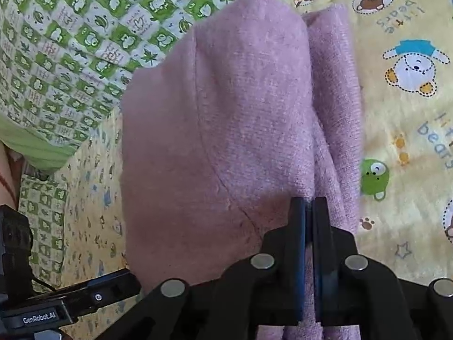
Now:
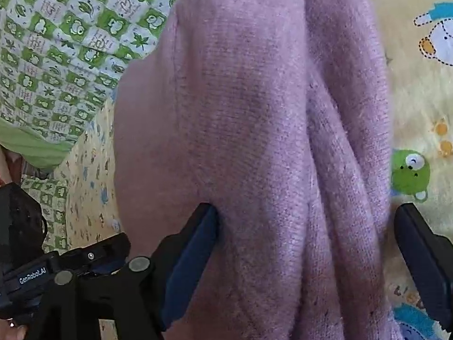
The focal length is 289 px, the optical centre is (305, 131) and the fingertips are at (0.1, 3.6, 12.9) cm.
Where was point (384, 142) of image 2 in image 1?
[355, 152]
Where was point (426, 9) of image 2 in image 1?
[393, 45]
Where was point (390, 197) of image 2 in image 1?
[359, 196]
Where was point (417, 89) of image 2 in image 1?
[382, 111]
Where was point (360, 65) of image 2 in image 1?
[339, 92]
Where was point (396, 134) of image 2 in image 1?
[364, 146]
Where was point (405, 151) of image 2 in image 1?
[370, 160]
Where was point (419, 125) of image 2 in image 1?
[382, 140]
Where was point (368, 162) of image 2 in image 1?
[342, 168]
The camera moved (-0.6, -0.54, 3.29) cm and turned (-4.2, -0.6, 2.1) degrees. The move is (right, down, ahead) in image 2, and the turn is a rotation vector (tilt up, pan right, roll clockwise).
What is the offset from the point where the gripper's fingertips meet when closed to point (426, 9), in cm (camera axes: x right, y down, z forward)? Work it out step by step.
In image 1: (393, 45)
Lens distortion: too large to triangulate
Estimated depth: about 11.7 cm
Right of the camera: about 5.6 cm
Down from the camera: about -5.7 cm
Offset = (right, down, depth) - fingertips = (5.6, -5.7, 11.7) - (0.1, 3.6, 12.9) = (5.5, -9.3, -1.2) cm
Between the fingers? no
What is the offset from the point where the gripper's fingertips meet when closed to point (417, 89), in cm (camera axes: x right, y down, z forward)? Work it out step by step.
In image 1: (382, 111)
Lens distortion: too large to triangulate
Estimated depth: about 11.6 cm
Right of the camera: about 4.8 cm
Down from the camera: about -1.8 cm
Offset = (right, down, depth) - fingertips = (4.8, -1.8, 11.6) - (0.1, 3.6, 12.9) = (4.7, -5.4, -1.3) cm
Between the fingers? no
